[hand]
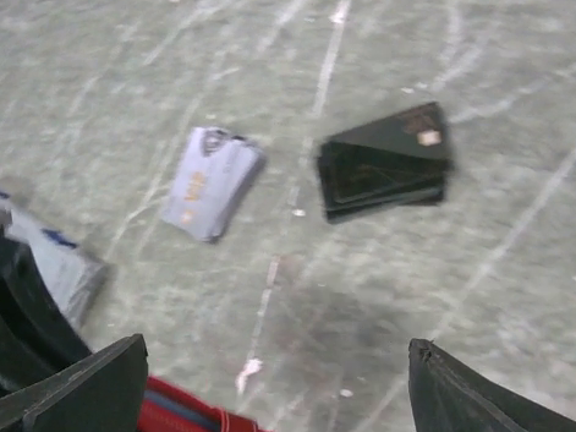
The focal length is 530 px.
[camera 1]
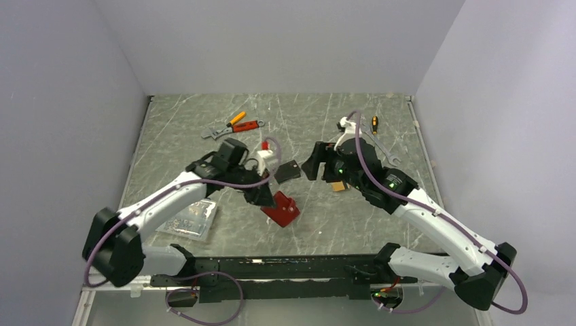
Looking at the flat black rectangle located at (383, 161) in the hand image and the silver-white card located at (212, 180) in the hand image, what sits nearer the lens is the flat black rectangle.
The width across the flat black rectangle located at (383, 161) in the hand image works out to 2.5 in.
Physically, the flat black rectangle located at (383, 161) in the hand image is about 3.8 in in length.
